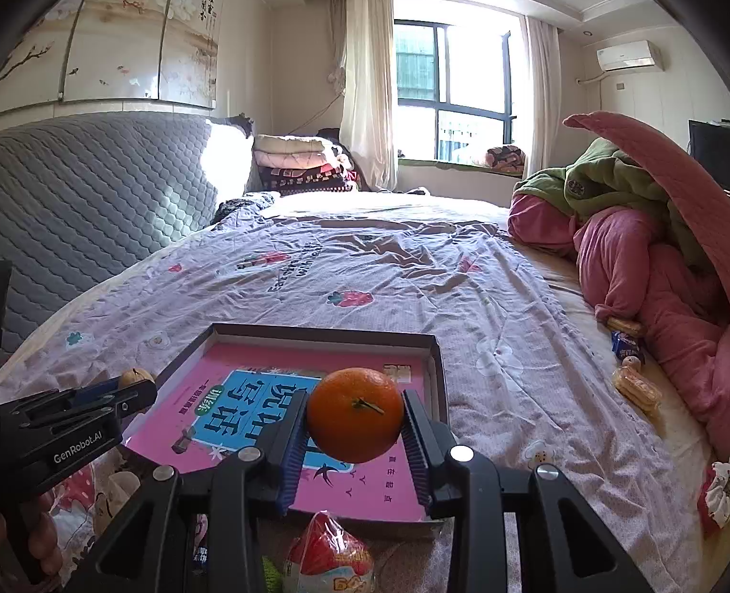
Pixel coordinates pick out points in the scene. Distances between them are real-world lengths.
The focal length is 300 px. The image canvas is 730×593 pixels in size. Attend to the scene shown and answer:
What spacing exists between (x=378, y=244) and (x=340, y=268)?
0.502 ft

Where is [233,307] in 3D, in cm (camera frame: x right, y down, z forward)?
(-22.2, 1.5, 46.2)

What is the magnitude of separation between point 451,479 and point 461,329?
34.7 cm

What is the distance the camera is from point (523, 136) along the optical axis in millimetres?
2441

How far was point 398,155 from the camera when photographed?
2699 mm

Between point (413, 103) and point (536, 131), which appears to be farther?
point (413, 103)

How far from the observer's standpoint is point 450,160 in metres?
3.13

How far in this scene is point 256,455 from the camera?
0.07 meters

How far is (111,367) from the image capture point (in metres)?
0.28

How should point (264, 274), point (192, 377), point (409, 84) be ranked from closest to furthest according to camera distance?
1. point (192, 377)
2. point (264, 274)
3. point (409, 84)

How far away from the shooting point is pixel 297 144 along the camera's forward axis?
66.43 inches

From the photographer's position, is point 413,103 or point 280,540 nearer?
point 280,540

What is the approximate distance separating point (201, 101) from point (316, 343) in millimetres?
1805

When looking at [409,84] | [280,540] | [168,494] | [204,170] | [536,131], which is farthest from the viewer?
[409,84]

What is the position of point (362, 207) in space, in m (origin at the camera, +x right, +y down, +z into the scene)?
(-0.009, -0.374, 1.189)

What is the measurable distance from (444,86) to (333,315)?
11.578 feet

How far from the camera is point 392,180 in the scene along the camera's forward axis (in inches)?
97.60

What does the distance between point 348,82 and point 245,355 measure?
8.712ft

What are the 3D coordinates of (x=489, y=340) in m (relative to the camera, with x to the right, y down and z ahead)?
(0.167, 0.057, 0.367)

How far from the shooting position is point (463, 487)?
0.06m

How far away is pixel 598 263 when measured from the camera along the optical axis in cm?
46.1

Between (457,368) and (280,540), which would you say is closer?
(280,540)

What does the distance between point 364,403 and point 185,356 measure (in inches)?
12.27
